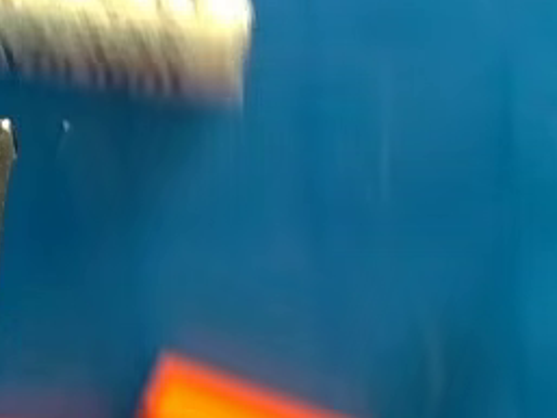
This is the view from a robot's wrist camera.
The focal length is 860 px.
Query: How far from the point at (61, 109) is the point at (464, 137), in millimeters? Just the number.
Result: 53
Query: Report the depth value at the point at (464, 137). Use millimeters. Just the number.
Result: 116
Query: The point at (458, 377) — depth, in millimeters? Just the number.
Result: 117
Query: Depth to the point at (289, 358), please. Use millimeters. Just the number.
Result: 116
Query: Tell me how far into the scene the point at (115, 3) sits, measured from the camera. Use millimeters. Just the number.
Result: 105
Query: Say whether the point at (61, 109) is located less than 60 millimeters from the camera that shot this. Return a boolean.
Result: false
